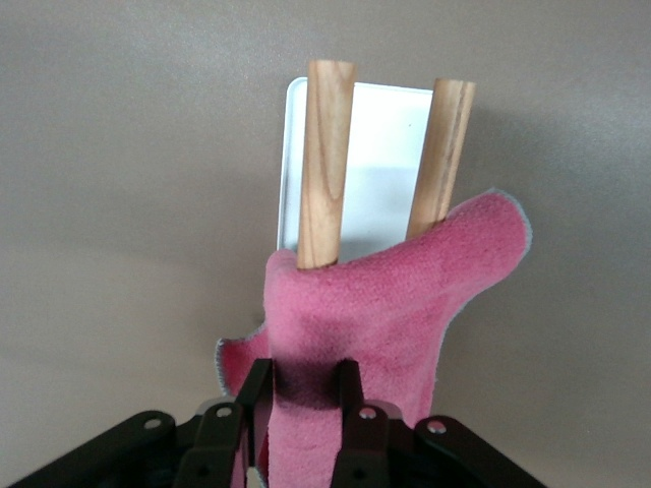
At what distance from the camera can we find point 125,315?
1.009 ft

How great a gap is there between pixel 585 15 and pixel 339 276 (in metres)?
0.212

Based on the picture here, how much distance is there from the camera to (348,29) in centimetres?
22.7

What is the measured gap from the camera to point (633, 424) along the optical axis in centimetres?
30.7

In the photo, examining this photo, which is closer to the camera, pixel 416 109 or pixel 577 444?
pixel 416 109

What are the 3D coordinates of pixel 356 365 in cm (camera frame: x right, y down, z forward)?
(1.1, 4.5, 15.3)

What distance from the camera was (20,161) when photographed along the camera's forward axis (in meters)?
0.270

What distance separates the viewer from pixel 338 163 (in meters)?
0.128

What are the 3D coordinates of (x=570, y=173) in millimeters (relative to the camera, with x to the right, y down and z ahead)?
(152, -47, 246)

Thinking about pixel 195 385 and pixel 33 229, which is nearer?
pixel 33 229

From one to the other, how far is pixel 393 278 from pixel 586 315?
8.52 inches

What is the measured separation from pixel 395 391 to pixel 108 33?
0.858ft

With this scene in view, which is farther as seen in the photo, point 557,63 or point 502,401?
point 502,401

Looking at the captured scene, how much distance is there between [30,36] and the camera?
24.1 centimetres

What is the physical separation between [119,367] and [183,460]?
0.917 ft

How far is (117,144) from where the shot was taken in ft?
0.856

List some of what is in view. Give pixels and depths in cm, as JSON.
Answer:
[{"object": "tray", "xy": [381, 142], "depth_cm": 24.2}, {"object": "cloth", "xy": [392, 305], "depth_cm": 14.1}, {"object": "sticks", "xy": [328, 153], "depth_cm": 12.6}]

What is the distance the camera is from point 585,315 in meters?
0.279
